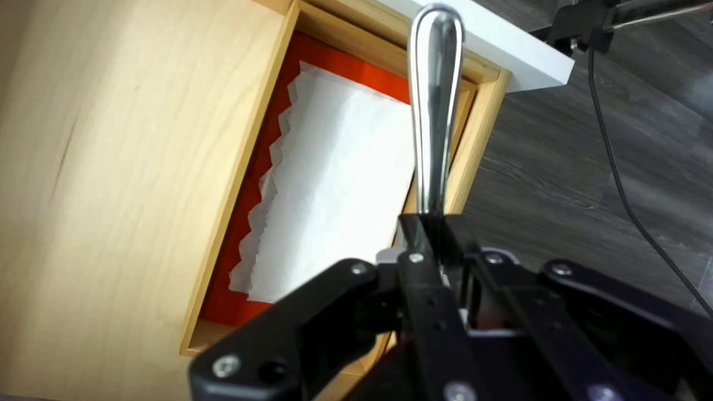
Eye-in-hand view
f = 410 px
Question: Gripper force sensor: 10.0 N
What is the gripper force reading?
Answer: 10.0 N

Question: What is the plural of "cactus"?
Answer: Cacti or cactuses

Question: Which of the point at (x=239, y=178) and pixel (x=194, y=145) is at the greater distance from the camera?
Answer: pixel (x=194, y=145)

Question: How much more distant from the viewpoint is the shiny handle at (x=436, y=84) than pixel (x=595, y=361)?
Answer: about 3.4 inches

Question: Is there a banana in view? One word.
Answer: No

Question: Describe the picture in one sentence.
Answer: A black gripper holds a shiny metal utensil handle above an open wooden drawer with white sheets on a red-orange surface inside.

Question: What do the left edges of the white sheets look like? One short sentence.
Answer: They have a jagged, zigzag edge.

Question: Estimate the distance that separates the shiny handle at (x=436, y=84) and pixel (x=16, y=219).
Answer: about 12.3 inches

